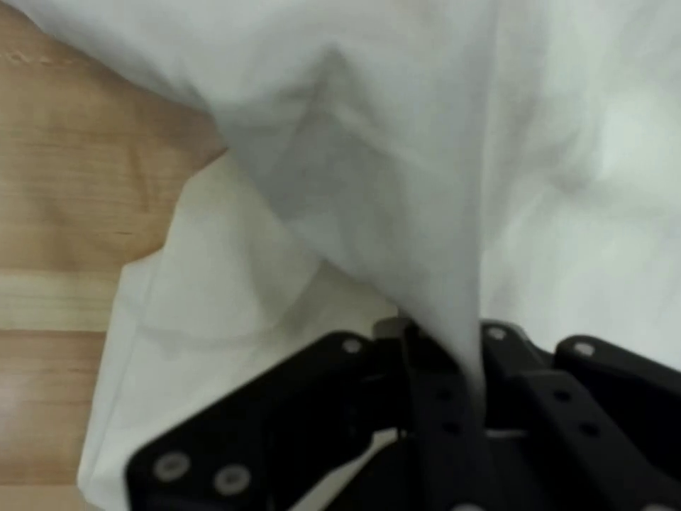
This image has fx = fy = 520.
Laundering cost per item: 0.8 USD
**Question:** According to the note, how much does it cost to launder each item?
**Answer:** It costs 0.8 USD to launder each item.

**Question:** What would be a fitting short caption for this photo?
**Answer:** Robot gripper pinching white cloth

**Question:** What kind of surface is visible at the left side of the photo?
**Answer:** A light brown wooden surface

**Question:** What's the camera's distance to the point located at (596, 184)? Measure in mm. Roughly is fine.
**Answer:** 214

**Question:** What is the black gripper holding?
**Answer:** A fold of white fabric

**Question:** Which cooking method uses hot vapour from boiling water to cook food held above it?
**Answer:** Steaming

